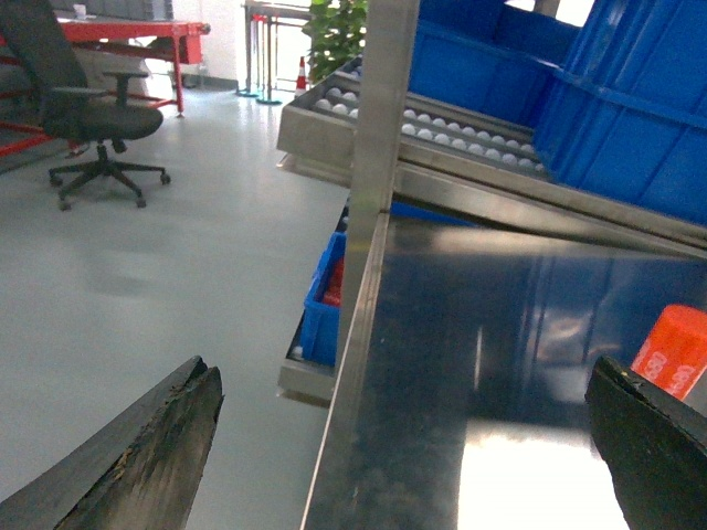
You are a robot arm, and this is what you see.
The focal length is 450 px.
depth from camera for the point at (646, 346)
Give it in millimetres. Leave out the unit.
388

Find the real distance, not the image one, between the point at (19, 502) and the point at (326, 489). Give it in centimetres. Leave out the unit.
26.2

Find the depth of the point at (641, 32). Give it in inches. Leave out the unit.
24.9

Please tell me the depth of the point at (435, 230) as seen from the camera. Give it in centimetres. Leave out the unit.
66.7

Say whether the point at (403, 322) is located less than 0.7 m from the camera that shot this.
Yes

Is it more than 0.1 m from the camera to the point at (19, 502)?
No

